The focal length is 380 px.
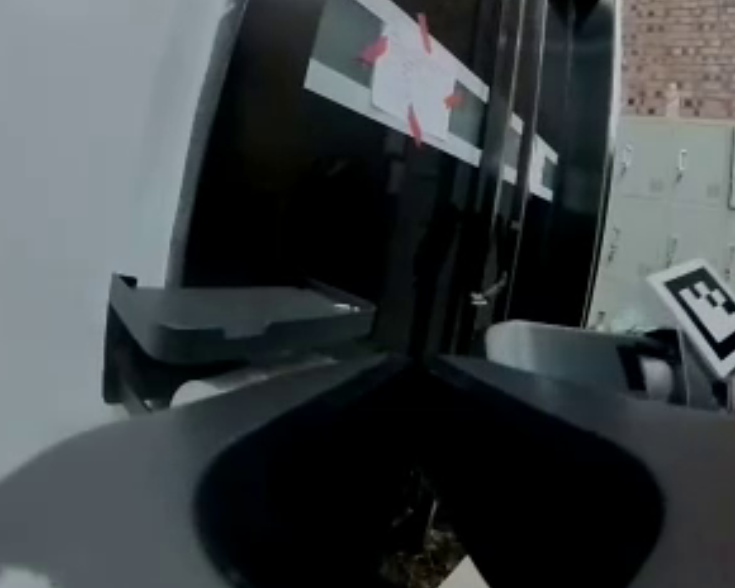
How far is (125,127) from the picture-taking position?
236mm

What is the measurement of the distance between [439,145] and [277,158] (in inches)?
26.21

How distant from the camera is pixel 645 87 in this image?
1.695 m

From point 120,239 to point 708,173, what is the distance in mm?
2388

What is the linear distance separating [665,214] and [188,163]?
223.2cm

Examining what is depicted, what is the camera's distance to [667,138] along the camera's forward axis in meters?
1.605

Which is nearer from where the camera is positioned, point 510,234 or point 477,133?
point 477,133

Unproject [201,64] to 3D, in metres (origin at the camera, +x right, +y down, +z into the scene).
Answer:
(-0.136, -0.169, 0.252)

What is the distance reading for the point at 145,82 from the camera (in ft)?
0.765

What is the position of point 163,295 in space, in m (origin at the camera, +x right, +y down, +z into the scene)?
(-0.133, 0.006, 0.245)

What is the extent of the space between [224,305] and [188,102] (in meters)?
0.155

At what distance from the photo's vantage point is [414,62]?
2.338ft

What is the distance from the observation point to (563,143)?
66.37 inches

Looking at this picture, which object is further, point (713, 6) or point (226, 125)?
point (713, 6)

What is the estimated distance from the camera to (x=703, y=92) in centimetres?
149.5

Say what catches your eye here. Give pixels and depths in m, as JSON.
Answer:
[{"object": "holder", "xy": [239, 323], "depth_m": 0.225}]

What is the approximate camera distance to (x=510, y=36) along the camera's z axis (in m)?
0.910

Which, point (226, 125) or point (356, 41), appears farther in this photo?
point (356, 41)
